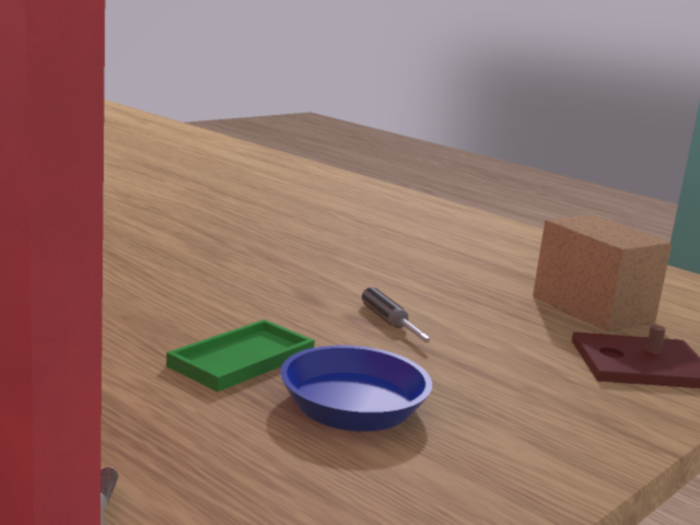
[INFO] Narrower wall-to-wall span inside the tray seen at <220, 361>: 5.0cm
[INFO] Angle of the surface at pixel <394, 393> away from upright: 90°
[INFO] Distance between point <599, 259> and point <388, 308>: 21.2cm
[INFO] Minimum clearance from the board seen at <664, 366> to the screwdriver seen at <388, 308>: 13.9cm
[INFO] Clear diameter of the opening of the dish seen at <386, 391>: 10.4cm
